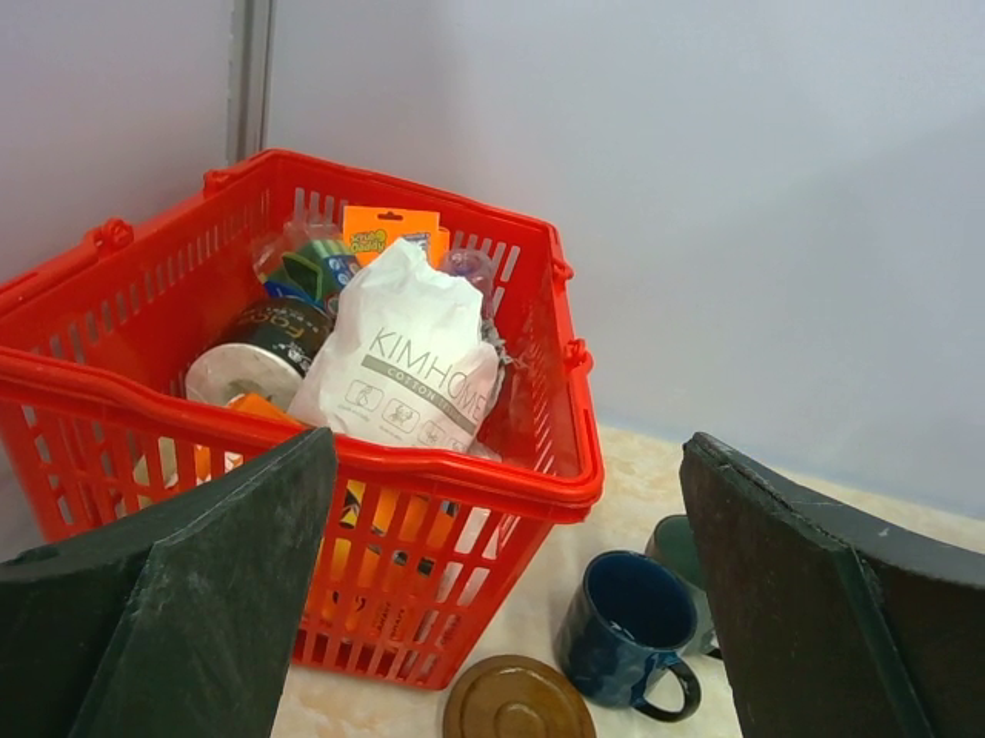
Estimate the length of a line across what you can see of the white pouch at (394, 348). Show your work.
Real span ≈ 12.3 cm
Endpoints: (338, 323), (492, 392)
Apparent span = √((492 - 338)² + (392 - 323)²) = 169 px
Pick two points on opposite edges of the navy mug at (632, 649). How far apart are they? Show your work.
Real span ≈ 10.8 cm
Endpoints: (618, 706), (655, 563)
Apparent span = √((655 - 618)² + (706 - 563)²) = 148 px
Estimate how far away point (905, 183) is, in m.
0.646
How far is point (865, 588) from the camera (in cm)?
7.1
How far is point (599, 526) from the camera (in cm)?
62.9
